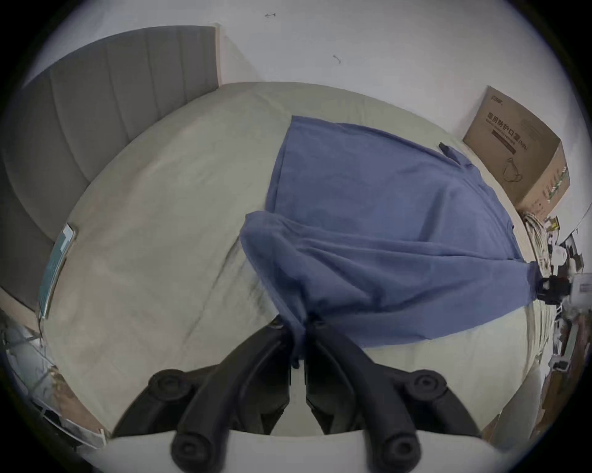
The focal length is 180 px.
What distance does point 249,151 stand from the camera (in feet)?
0.745

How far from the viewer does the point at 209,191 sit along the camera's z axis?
179 mm

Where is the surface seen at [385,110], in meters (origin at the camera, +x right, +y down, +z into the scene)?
(0.340, -0.486, 0.500)

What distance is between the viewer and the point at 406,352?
109 mm

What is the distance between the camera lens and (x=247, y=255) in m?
0.141

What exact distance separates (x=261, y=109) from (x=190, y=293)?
415mm

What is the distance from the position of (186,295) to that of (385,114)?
0.700 m

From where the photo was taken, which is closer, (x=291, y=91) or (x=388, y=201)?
(x=388, y=201)

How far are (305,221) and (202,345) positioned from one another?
0.138m

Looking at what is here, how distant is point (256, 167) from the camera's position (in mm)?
206

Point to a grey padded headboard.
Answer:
(95, 111)

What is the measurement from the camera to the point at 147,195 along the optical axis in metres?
0.171

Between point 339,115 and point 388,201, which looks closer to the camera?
point 388,201

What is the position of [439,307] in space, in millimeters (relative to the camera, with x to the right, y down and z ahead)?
(137, 67, 122)

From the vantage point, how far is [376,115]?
0.426 meters

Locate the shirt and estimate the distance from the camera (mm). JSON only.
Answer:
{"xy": [383, 208], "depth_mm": 186}

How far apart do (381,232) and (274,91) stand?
0.622m

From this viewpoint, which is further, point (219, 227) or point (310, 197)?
point (310, 197)

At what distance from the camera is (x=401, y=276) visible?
0.136 m
